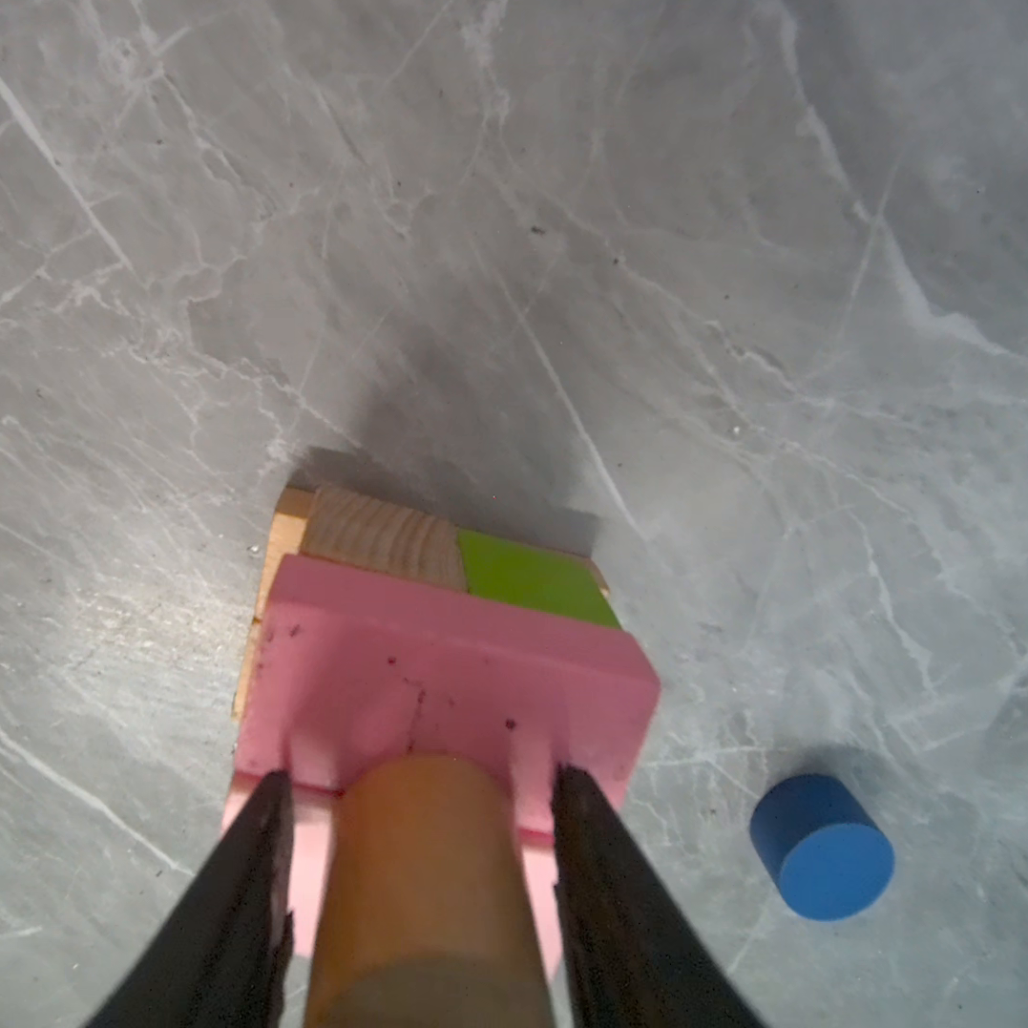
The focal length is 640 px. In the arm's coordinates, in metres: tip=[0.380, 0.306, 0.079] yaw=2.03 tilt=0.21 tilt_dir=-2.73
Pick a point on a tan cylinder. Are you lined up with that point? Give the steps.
Tan cylinder: at (424, 946)
Spot straight below the gripper: (419, 805)
Offset right in the picture: about 0.000 m
Offset up in the picture: about 0.005 m (measured in the arm's xy plane; from this camera angle, the point appears below the landing spot)
Picture right, in the arm's axes = (cos(yaw), sin(yaw)) = (cos(2.03), sin(2.03)) = (-0.443, 0.896)
Picture up, in the arm's axes = (-sin(yaw), cos(yaw)) = (-0.896, -0.443)
Move = offset right * picture right + offset up * picture up = 0.000 * (-0.443, 0.896) + 0.005 * (-0.896, -0.443) = (-0.004, -0.002) m
New position = tip + move = (0.380, 0.306) + (-0.004, -0.002) = (0.376, 0.304) m
Length of the move = sqrt((-0.004)^2 + (-0.002)^2) = 0.004 m
Lined up (within 0.02 m)? 0.004 < 0.02, so yes
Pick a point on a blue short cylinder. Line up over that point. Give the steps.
Blue short cylinder: at (825, 850)
Spot straight below the gripper: (419, 805)
Offset right in the picture: about 0.103 m
Offset up in the picture: about -0.063 m
Picture right, in the arm's axes = (cos(yaw), sin(yaw)) = (cos(2.03), sin(2.03)) = (-0.443, 0.896)
Picture up, in the arm's axes = (-sin(yaw), cos(yaw)) = (-0.896, -0.443)
Move = offset right * picture right + offset up * picture up = 0.103 * (-0.443, 0.896) + (-0.063) * (-0.896, -0.443) = (0.011, 0.120) m
New position = tip + move = (0.380, 0.306) + (0.011, 0.120) = (0.391, 0.426) m
Length of the move = sqrt(0.011^2 + 0.120^2) = 0.121 m
Lined up before the move (within 0.02 m)? 0.121 >= 0.02, so no
